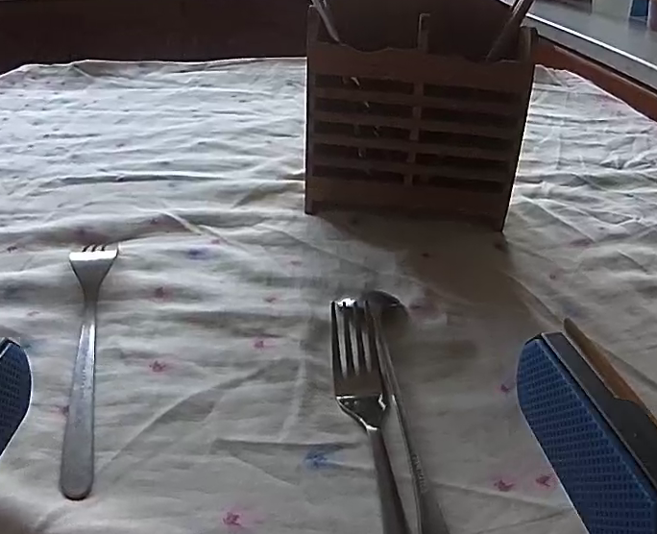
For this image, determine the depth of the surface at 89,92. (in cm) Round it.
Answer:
61
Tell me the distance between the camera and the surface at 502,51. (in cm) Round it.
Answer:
38
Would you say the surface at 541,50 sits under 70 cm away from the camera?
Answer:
nope
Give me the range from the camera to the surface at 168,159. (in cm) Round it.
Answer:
46
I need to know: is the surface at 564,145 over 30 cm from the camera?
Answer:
yep
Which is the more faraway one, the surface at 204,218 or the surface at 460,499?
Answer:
surface at 204,218
